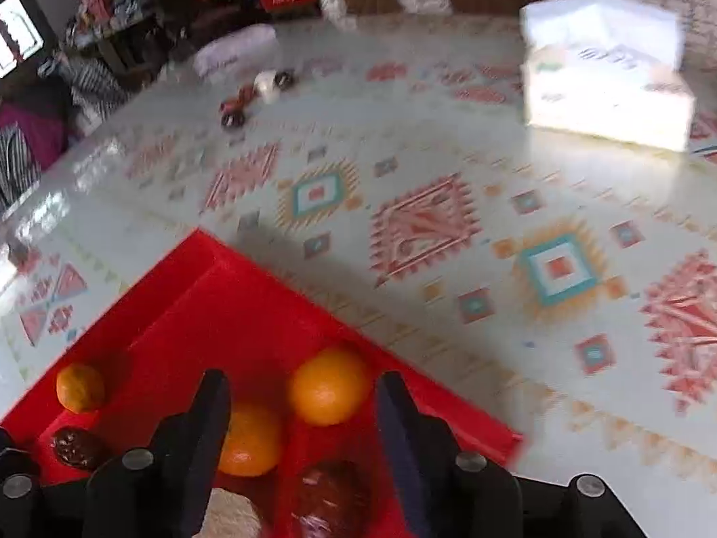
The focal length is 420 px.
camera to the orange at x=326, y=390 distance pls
6.6 inches.
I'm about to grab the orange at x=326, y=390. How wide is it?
1.4 inches.
